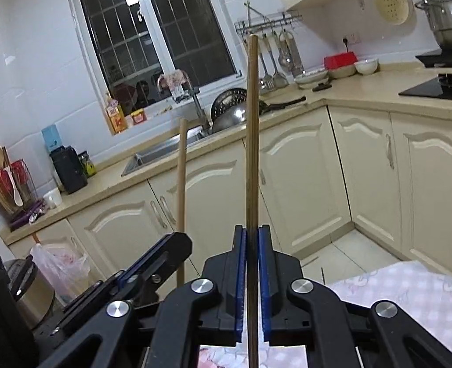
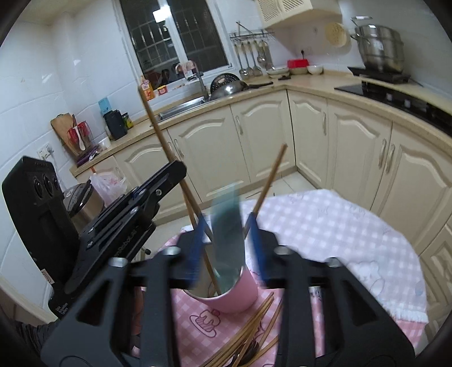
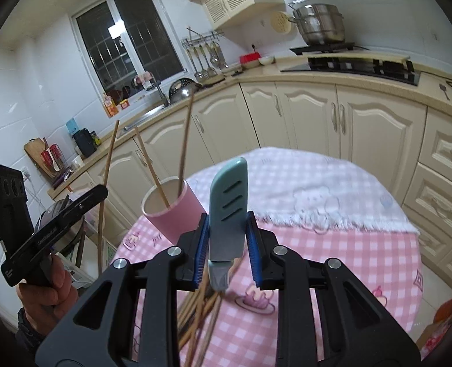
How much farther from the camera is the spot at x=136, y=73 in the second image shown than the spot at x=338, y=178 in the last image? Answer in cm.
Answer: 95.2 cm.
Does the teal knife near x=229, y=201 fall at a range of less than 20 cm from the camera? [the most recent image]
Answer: Yes.
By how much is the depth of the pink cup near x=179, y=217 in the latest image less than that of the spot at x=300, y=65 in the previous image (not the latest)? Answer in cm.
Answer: 107.5 cm.
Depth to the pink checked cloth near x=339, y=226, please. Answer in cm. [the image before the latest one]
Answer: 26.6 cm.
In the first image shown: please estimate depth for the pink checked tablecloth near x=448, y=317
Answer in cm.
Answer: 20.7 cm.
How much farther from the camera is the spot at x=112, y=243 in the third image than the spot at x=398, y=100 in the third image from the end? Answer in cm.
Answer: 58.0 cm.
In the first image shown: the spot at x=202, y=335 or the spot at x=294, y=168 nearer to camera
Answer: The spot at x=202, y=335.
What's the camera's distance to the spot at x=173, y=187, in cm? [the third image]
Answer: 27.6 cm.
